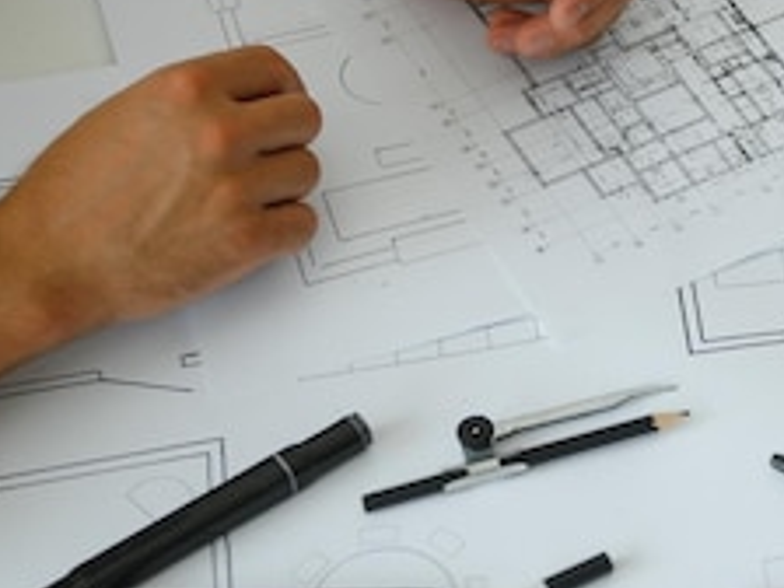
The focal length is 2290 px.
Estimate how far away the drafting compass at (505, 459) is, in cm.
110.1
